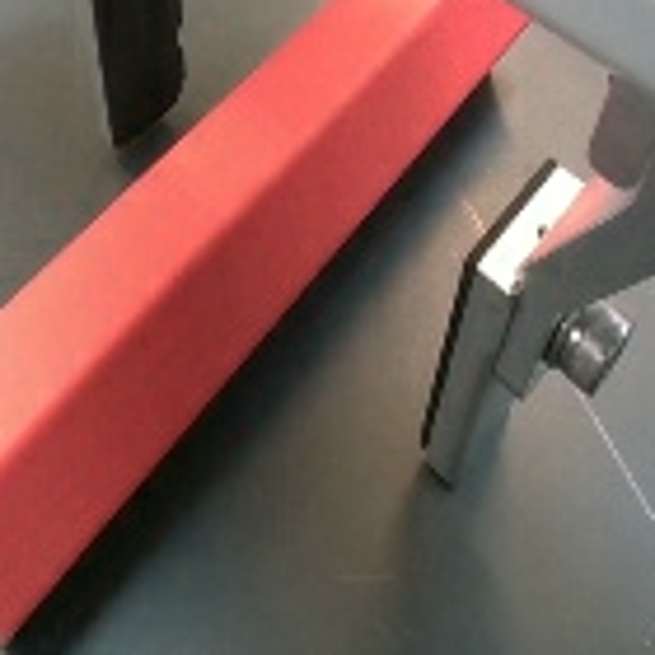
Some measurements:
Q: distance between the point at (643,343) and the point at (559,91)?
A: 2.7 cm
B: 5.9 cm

B

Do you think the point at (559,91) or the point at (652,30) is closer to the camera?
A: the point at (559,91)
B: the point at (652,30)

B

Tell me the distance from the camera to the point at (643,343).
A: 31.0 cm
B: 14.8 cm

B

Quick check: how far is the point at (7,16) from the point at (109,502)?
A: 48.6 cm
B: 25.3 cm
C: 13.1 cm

C

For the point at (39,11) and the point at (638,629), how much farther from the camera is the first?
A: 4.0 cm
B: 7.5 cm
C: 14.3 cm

B

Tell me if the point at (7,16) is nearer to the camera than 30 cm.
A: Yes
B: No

A

